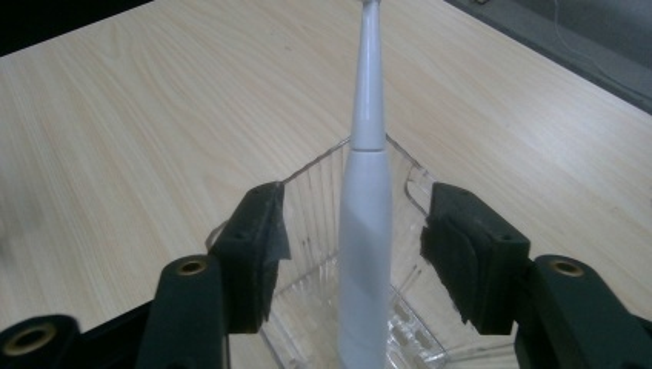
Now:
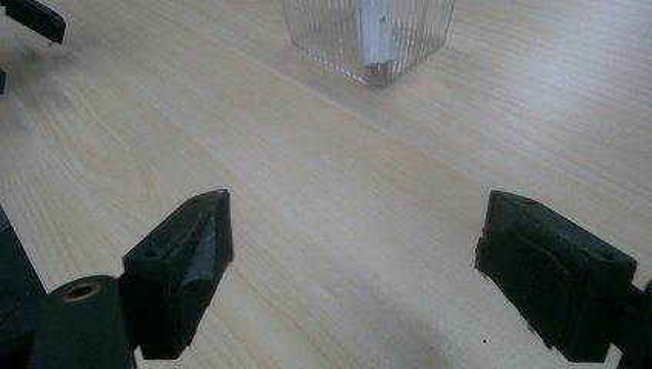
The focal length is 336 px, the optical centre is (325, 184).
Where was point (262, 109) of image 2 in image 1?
out of view
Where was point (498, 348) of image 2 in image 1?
out of view
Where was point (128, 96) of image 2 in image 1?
hidden
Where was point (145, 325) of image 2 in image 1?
on the gripper
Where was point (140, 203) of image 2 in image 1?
out of view
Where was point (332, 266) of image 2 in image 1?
out of view
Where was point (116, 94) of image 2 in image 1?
hidden
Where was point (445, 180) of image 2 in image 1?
out of view
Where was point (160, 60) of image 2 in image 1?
[107, 286]
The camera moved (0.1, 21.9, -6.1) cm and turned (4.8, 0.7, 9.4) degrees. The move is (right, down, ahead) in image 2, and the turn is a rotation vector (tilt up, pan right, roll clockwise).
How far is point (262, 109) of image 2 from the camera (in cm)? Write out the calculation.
In image 1: out of view, so can't triangulate
Depth ≈ 23.1 cm
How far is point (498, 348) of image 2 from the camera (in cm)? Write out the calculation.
In image 1: out of view, so can't triangulate
Depth ≈ 13.3 cm
